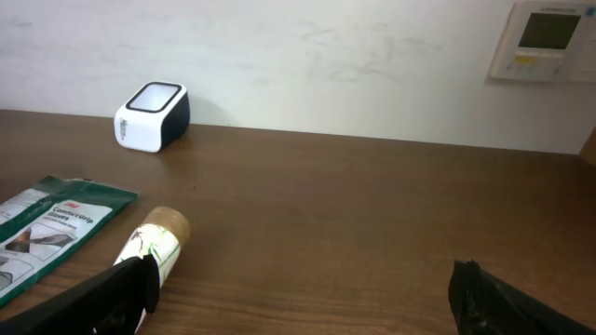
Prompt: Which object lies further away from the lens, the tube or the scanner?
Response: The scanner.

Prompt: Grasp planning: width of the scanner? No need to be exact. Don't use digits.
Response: Five inches.

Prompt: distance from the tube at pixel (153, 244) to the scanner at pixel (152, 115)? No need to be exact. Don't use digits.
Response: Eleven inches.

